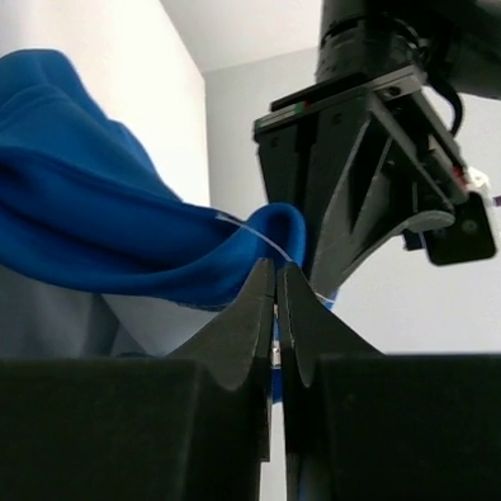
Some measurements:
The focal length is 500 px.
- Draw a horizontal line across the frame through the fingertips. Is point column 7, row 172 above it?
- Yes.
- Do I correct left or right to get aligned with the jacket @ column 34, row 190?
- Left, no doubt.
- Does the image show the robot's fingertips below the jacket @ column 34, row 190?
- Yes.
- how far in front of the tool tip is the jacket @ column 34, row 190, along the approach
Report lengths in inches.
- About 1.1 in, forward only.
